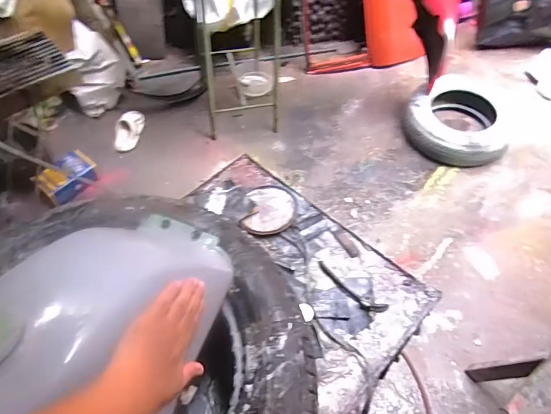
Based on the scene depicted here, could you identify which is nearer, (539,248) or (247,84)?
(539,248)

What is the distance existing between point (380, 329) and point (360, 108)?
67.58 inches

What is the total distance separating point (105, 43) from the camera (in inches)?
83.32

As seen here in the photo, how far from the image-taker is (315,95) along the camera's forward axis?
2.356 metres

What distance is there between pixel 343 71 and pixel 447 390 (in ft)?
6.038

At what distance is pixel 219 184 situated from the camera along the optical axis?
3.432ft

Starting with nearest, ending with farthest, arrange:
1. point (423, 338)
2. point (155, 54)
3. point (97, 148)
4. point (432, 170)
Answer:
1. point (423, 338)
2. point (432, 170)
3. point (97, 148)
4. point (155, 54)

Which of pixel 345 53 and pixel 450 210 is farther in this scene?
pixel 345 53

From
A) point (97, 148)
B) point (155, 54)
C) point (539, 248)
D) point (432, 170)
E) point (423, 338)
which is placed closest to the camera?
point (423, 338)

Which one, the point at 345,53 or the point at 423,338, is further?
the point at 345,53

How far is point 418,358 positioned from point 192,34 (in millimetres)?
2232

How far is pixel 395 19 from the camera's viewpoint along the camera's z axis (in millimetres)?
2268

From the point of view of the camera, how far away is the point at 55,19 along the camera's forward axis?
5.929 feet

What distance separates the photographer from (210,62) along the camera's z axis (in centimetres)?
176.0

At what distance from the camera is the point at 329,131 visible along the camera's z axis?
2224 millimetres

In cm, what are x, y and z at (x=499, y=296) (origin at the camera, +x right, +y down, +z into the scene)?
(90.4, 36.0, 161.0)

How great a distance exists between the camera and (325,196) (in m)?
1.936

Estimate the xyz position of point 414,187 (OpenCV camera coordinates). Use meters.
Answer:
(0.694, -0.098, 1.993)

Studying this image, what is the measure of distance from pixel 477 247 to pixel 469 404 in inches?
27.32

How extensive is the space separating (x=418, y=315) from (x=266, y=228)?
15.23 inches

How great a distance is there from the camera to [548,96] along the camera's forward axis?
233.9 cm

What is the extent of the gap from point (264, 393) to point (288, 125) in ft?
6.091

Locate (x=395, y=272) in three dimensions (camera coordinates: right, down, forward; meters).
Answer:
(0.266, 0.145, 0.881)
